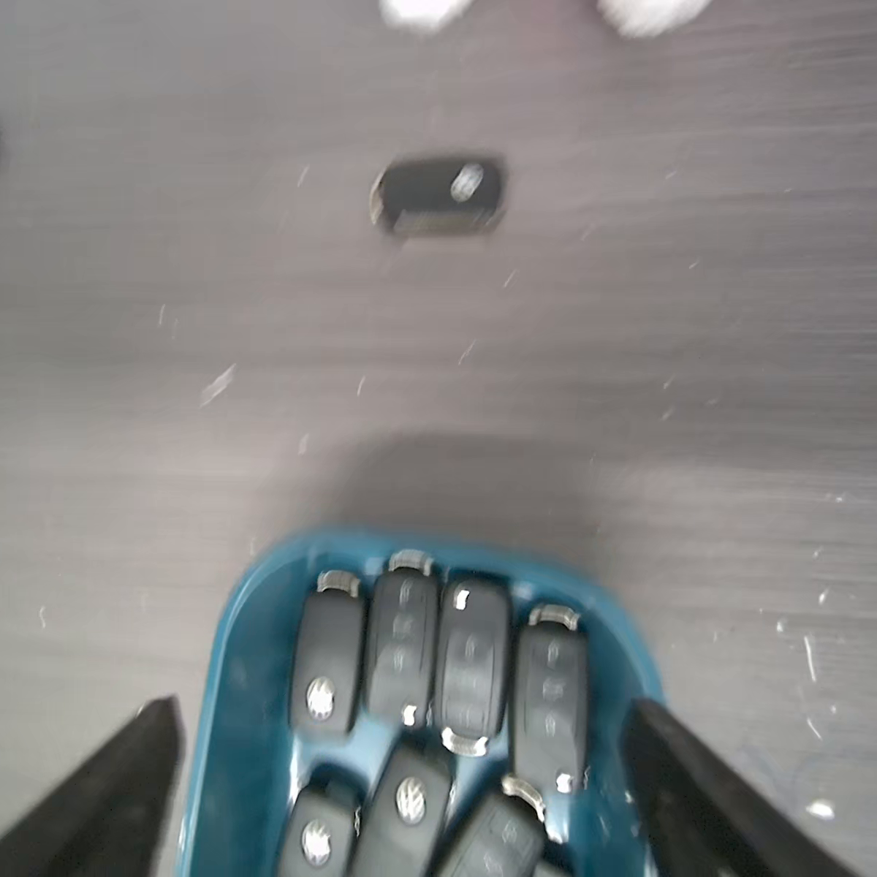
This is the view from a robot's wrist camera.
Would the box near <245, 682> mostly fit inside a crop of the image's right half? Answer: no
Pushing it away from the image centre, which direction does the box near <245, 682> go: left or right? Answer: left
